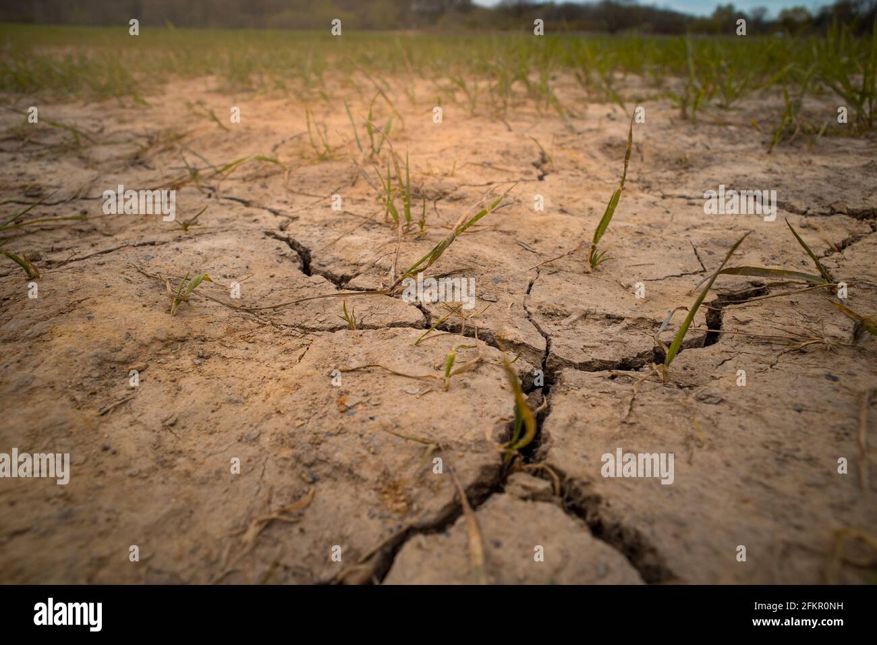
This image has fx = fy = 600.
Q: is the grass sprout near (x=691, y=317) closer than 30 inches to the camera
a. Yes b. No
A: a.
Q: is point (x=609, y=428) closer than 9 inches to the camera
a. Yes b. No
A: b.
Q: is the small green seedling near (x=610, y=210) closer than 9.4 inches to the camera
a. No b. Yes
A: a.
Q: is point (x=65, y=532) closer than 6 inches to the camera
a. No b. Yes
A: a.
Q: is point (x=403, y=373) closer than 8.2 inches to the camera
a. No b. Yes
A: a.
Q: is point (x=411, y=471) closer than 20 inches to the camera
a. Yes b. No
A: a.
